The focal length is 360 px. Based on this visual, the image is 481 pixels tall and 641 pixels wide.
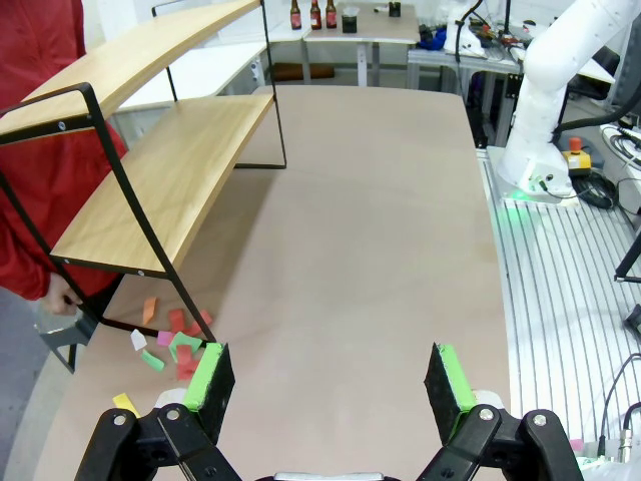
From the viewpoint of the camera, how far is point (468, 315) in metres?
0.469

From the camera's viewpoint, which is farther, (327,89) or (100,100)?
(327,89)

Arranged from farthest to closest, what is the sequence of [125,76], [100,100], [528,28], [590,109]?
[528,28] → [590,109] → [125,76] → [100,100]

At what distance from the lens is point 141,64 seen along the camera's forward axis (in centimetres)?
26.8

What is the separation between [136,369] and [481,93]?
9.012 feet

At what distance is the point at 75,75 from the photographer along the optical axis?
11.70 inches

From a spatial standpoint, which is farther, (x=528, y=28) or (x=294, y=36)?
(x=528, y=28)

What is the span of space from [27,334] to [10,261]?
1425 mm

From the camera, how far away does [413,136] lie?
2.545 ft

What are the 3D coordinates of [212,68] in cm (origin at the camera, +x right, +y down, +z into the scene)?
(-42.5, -67.4, 121.8)

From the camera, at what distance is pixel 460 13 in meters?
1.642

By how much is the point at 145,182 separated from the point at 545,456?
0.503 meters

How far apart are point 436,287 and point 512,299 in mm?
249

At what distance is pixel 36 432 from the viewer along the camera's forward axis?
107.3cm

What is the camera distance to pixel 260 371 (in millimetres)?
433

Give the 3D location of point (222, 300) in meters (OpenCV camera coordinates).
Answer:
(-0.149, 0.077, 0.511)

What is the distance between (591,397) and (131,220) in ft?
2.513

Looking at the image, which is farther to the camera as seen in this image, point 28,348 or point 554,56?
point 28,348

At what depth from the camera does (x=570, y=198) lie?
80.6 cm

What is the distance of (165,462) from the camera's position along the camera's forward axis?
93 mm

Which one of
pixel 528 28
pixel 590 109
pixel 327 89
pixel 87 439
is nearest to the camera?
pixel 87 439

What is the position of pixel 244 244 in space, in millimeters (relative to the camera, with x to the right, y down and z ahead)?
(-131, -5, 584)

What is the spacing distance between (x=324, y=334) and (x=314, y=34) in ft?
6.004
